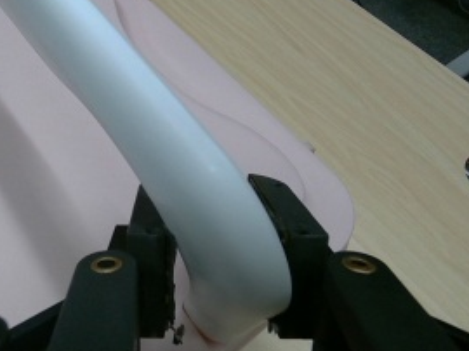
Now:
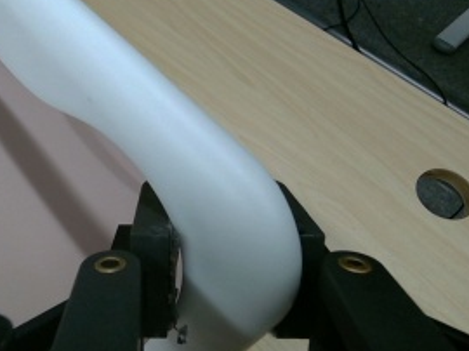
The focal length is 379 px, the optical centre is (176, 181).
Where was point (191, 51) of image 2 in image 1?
[243, 13]
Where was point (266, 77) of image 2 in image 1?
[318, 48]
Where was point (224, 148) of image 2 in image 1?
moved
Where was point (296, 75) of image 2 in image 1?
[347, 51]
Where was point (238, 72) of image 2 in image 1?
[290, 39]
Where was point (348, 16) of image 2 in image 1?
hidden
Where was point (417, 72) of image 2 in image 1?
hidden
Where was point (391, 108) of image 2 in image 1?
[439, 93]
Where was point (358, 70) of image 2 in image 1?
[407, 55]
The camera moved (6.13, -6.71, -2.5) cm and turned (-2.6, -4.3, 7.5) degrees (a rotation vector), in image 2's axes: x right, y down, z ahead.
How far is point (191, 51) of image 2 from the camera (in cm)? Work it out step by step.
In image 1: (243, 13)
Lens distortion: small
Without the rotation = (243, 13) rotated by (2.6, 4.3, -7.5) degrees = (250, -20)
Parallax in y = -20 - 51 = -71 px
Pixels from centre = -20 - 181 = -201 px
Depth = (focal length × move down - pixels from centre × move ahead) / parallax = (379 × (-6.71) - (-201) × (-2.5)) / (-71) = (-2543.09 - 502.5) / (-71) = -3045.59 / (-71) = 42.9 cm
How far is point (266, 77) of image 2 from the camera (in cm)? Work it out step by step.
In image 1: (318, 48)
Lens distortion: small
Without the rotation = (318, 48) rotated by (2.6, 4.3, -7.5) degrees = (333, 4)
Parallax in y = 4 - 77 = -73 px
Pixels from centre = 4 - 181 = -177 px
Depth = (focal length × move down - pixels from centre × move ahead) / parallax = (379 × (-6.71) - (-177) × (-2.5)) / (-73) = (-2543.09 - 442.5) / (-73) = -2985.59 / (-73) = 40.9 cm
